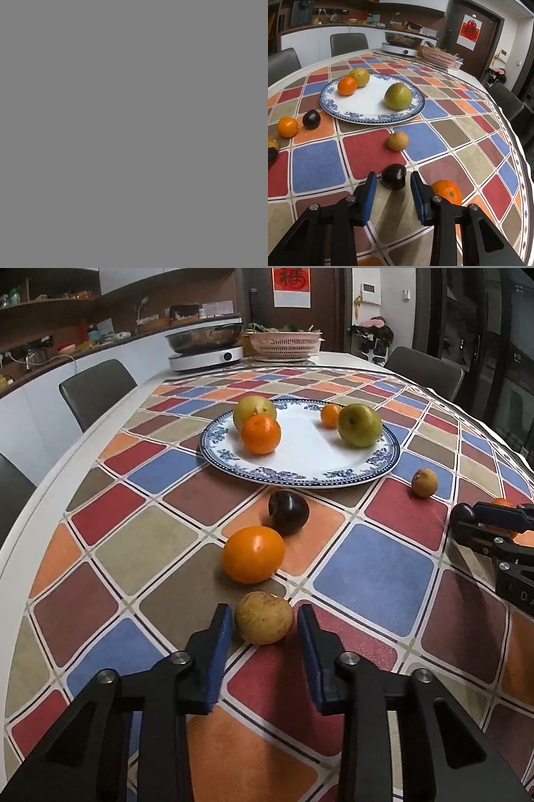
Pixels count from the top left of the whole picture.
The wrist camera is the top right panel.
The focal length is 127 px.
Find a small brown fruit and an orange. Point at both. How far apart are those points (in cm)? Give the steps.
Small brown fruit: at (398, 141), depth ≈ 15.2 cm
Orange: at (447, 192), depth ≈ 10.4 cm
Gap across the image ≈ 6.5 cm
Depth gap = 15.2 - 10.4 = 4.8 cm
Distance = √(gap across the image² + depth gap²) = √(6.5² + 4.8²) = 8.1 cm
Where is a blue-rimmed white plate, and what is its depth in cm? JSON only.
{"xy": [367, 106], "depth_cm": 21.7}
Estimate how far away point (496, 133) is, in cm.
26.5
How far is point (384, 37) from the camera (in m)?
1.427
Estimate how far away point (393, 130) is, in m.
0.192
